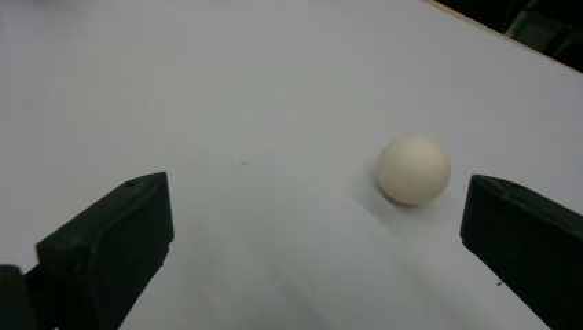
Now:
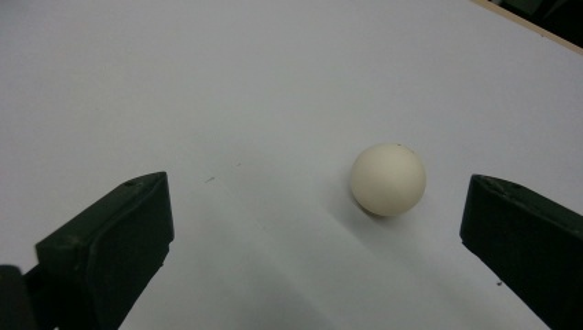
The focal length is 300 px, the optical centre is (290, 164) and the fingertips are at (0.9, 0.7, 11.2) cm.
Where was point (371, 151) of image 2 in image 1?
[399, 142]
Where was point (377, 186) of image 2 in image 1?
[404, 173]
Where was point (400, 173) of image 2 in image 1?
[426, 163]
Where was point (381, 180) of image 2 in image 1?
[408, 167]
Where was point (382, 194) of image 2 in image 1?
[409, 183]
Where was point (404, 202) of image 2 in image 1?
[430, 191]
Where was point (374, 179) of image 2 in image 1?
[401, 168]
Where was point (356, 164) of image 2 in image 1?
[384, 154]
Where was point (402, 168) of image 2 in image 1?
[428, 158]
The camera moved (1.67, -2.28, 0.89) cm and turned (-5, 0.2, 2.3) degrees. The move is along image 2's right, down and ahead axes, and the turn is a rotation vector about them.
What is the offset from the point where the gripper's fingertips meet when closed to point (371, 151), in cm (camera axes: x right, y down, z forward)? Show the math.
Same point in image 1: (399, 142)
Lens distortion: small
With the camera's turn undone = (399, 142) rotated by (5, -0.2, -2.3) degrees = (397, 111)
Shift in y = 111 - 151 = -40 px
Pixels from centre = 111 - 164 = -53 px
Depth = (focal length · move down - pixels from centre · move ahead) / shift = (300 · (-2.28) - (-53) · 0.89) / (-40) = (-684 - (-47.17)) / (-40) = -636.83 / (-40) = 15.9 cm
Right of the camera = (x - centre x) · depth / focal length = (371 - 290) · 15.9 / 300 = 4.3 cm
Down from the camera = (y - centre y) · depth / focal length = (151 - 164) · 15.9 / 300 = -0.7 cm
From the fingertips = (right, down, depth) - fingertips = (4.3, -0.7, 15.9) - (0.9, 0.7, 11.2) = (3.4, -1.4, 4.7) cm
Is that point where the fingertips would close? no
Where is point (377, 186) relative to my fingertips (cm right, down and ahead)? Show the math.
Same point in image 1: (404, 173)
Lens distortion: small
With the camera's turn undone = (404, 173) rotated by (5, -0.2, -2.3) degrees = (403, 142)
Shift in y = 142 - 186 = -44 px
Pixels from centre = 142 - 164 = -22 px
Depth = (focal length · move down - pixels from centre · move ahead) / shift = (300 · (-2.28) - (-22) · 0.89) / (-44) = (-684 - (-19.58)) / (-44) = -664.42 / (-44) = 15.1 cm
Right of the camera = (x - centre x) · depth / focal length = (377 - 290) · 15.1 / 300 = 4.4 cm
Down from the camera = (y - centre y) · depth / focal length = (186 - 164) · 15.1 / 300 = 1.1 cm
From the fingertips = (right, down, depth) - fingertips = (4.4, 1.1, 15.1) - (0.9, 0.7, 11.2) = (3.5, 0.4, 3.9) cm
Is that point where the fingertips would close? no
